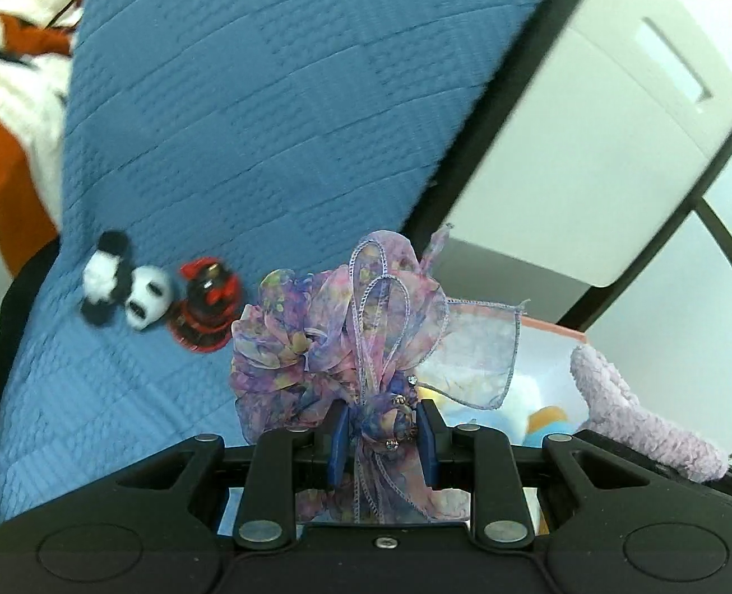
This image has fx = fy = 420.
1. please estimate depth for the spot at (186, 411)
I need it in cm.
Approx. 39.6 cm
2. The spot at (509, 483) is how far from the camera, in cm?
Approx. 7.2 cm
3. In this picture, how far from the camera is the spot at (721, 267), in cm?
Approx. 46.0 cm
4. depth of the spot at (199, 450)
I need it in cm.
Approx. 8.8 cm
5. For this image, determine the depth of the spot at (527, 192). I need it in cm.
Approx. 41.8 cm
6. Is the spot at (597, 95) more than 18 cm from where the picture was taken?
Yes
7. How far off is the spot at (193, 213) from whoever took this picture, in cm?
Approx. 39.7 cm
